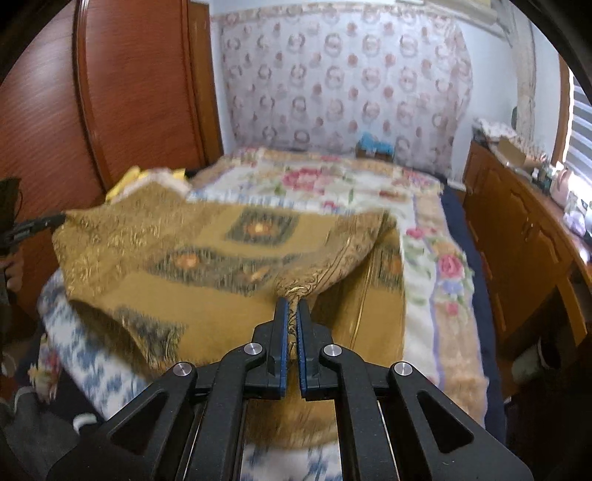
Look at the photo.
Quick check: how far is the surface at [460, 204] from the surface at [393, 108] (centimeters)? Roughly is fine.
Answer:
Around 107 cm, point to point.
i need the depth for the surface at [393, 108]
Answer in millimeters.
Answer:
1506 mm.
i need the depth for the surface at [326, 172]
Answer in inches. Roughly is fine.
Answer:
About 47 in.
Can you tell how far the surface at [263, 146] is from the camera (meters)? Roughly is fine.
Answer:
Its depth is about 2.15 m.
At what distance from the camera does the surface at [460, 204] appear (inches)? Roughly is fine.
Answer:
Roughly 38 in.
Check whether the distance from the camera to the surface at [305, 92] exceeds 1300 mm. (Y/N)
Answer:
Y.
